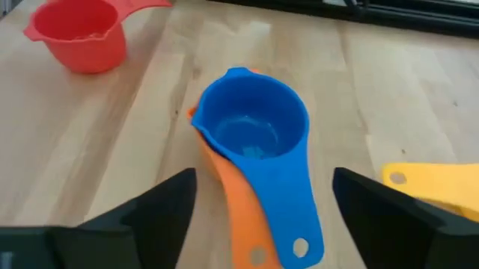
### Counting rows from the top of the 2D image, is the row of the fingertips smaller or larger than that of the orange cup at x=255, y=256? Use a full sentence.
The row number is smaller for the fingertips.

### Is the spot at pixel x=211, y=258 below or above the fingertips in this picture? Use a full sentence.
In the picture, the spot at pixel x=211, y=258 is below the fingertips.

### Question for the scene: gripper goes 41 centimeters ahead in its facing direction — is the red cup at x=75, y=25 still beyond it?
no

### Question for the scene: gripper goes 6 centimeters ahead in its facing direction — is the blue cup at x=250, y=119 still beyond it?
yes

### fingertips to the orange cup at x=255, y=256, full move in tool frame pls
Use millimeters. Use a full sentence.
Using the gripper's own axes, the move from the fingertips to the orange cup at x=255, y=256 is 2 millimeters to the left, 56 millimeters down and 8 millimeters forward.

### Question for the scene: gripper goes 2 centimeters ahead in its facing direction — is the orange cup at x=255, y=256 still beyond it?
no

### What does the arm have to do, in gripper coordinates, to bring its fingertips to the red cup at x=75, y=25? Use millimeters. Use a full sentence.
The TCP reaches the red cup at x=75, y=25 after a tool-frame translation of 182 millimeters to the left, 77 millimeters up and 178 millimeters forward.

